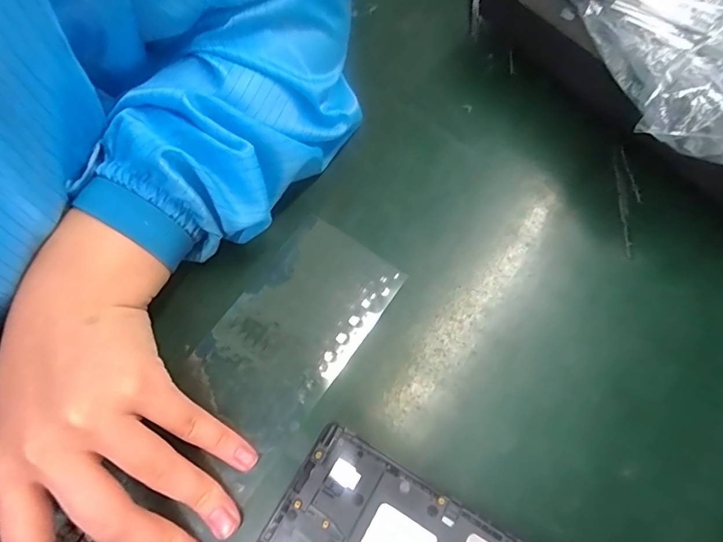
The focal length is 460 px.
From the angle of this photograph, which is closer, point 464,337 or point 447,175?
point 464,337

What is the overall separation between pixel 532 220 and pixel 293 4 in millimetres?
179

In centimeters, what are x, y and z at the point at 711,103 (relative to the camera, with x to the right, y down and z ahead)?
(15.8, -7.6, 20.8)

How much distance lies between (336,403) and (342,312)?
0.049 meters

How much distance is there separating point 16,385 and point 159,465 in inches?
2.63

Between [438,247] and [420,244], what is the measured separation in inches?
0.42

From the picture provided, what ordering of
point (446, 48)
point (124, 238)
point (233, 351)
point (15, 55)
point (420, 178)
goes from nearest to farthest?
point (15, 55) < point (124, 238) < point (233, 351) < point (420, 178) < point (446, 48)

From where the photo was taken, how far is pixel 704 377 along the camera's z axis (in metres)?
0.245

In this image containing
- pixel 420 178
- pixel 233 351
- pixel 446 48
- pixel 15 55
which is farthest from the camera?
pixel 446 48

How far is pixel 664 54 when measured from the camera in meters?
0.243

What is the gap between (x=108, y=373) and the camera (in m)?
0.190

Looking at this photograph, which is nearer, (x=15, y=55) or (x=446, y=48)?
(x=15, y=55)

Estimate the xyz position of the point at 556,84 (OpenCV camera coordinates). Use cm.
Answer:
(12.6, -12.0, 29.7)

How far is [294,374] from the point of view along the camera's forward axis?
9.44 inches

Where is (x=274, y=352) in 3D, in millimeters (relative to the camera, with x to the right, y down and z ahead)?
(-46, 43, 245)

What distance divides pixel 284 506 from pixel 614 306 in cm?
20.2

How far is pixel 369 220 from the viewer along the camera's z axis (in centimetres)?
27.3

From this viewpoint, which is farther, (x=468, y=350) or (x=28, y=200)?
(x=468, y=350)

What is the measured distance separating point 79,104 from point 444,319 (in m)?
0.200

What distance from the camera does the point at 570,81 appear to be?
0.288 m

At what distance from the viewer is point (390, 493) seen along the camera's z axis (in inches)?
7.88

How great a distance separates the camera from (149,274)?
22.1 centimetres

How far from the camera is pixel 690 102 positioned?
0.213 m
